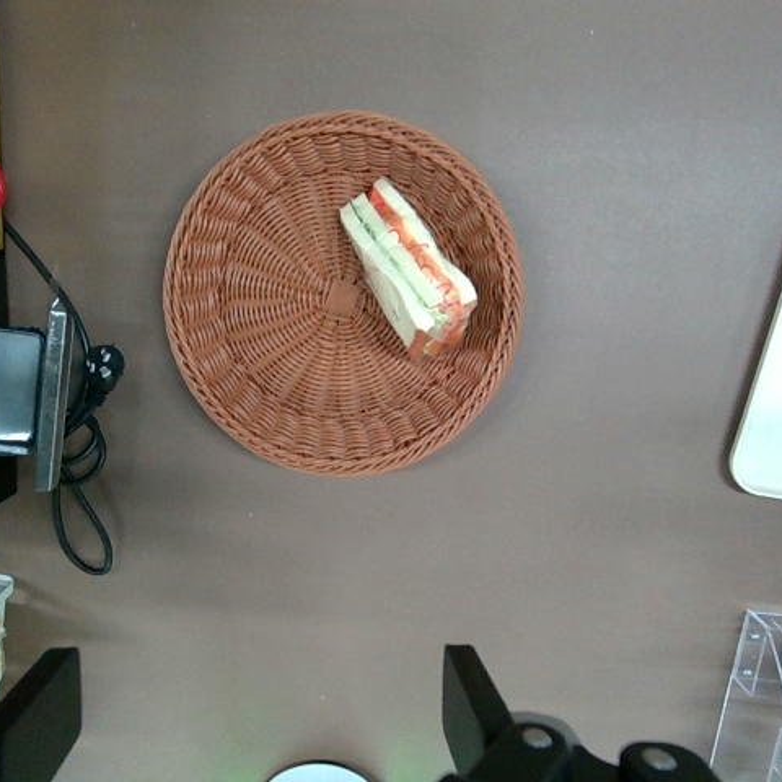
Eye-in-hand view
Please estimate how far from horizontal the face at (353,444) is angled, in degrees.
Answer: 47
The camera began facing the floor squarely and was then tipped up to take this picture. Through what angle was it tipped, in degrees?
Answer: 11
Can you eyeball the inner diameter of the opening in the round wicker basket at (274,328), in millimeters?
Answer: 272
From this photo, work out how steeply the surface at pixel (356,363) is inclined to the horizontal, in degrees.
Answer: 2
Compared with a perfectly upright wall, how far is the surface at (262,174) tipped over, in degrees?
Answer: 34
